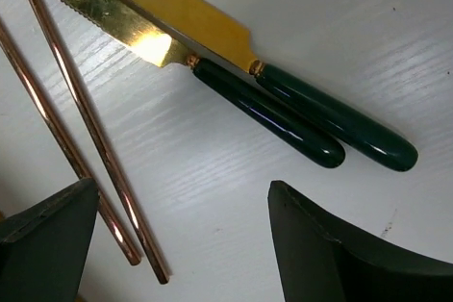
hmm, the chopstick at (64,60)... left of my hand or right?
left
Question for the scene: gripper goes 3 centimeters ahead in its facing direction — is the chopstick at (64,60) still beyond it? Return a boolean.
true
Along the gripper's pointing direction, how far is the fingertip plane from the gold knife blade at (175,7)?
6.6 centimeters
How far must the arm move sideways so the gripper is aligned with the gold knife blade at (175,7)?
left: 0.3 centimeters
